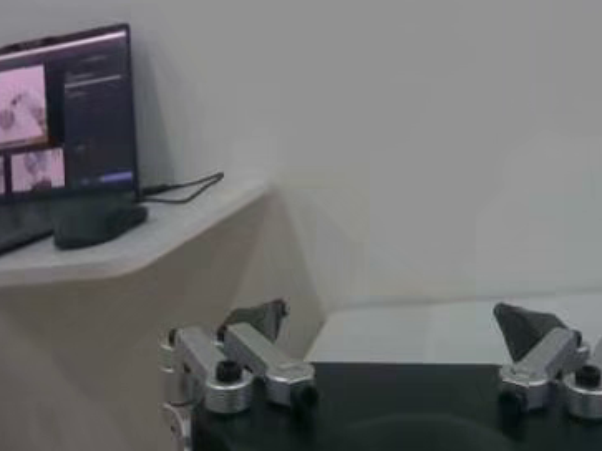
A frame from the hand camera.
Next: overall length of the mouse. Use centimetres. Leave out the unit.
=> 9.5
Between the mouse and the laptop, which is further from where the shot was taken?
=> laptop
